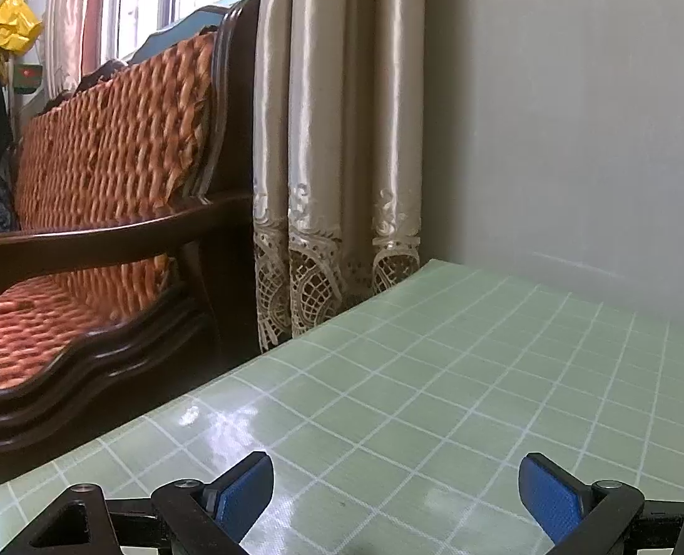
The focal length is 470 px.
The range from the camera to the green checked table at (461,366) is 12.7 inches.
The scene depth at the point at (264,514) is 7.6 inches.
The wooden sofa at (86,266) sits 18.5 inches from the camera.
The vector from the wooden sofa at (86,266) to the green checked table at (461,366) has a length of 16.2 inches.
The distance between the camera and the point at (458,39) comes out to 20.9 inches.
